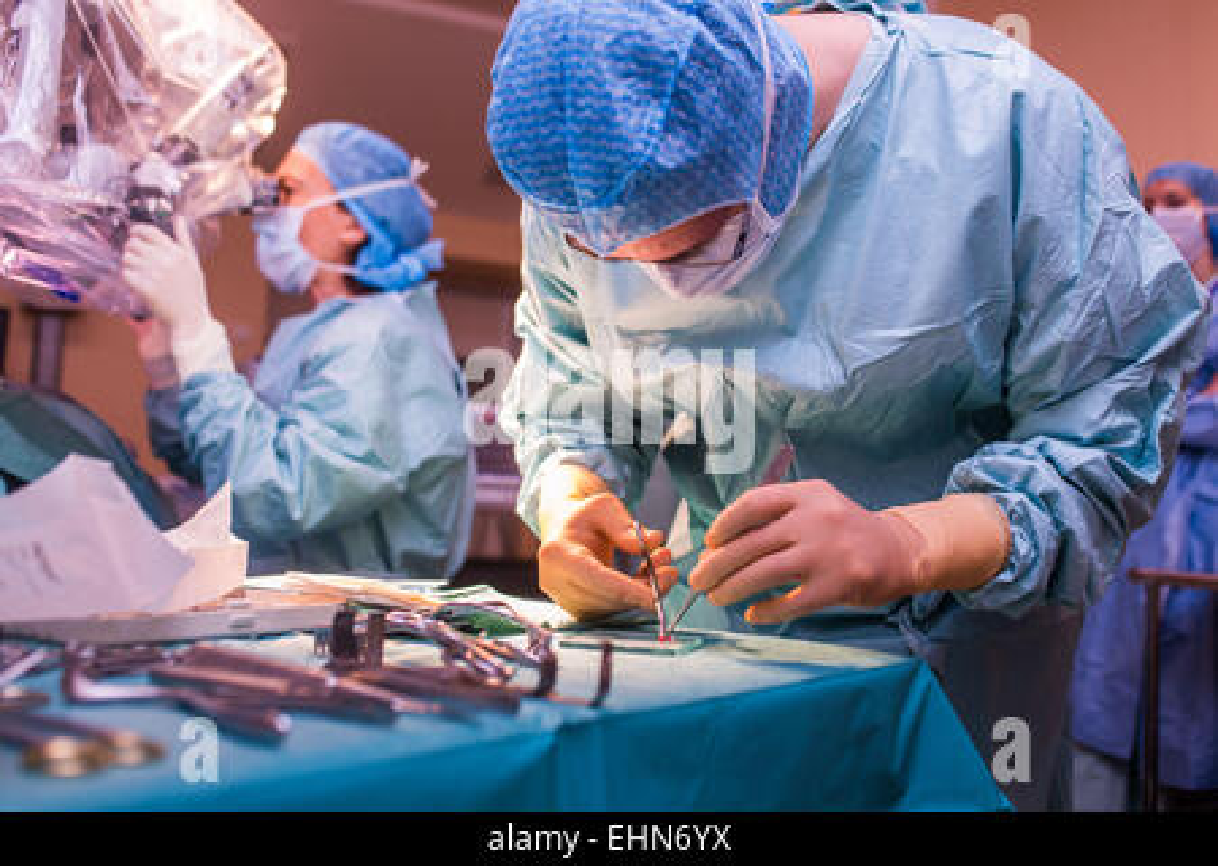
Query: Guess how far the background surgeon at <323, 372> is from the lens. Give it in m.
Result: The distance from the camera to the background surgeon at <323, 372> is 1.97 m.
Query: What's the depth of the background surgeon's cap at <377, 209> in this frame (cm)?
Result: Seen from the camera, the background surgeon's cap at <377, 209> lies at a depth of 223 cm.
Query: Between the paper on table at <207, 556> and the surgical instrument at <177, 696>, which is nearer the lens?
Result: Weighing the surgical instrument at <177, 696> against the paper on table at <207, 556> for camera distance, the nearer is the surgical instrument.
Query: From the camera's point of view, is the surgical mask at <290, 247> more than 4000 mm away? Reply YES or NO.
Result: NO
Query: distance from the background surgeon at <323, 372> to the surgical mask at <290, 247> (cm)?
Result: Going straight from the background surgeon at <323, 372> to the surgical mask at <290, 247> covers 33 cm.
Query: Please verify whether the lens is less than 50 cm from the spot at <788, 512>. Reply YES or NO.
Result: NO
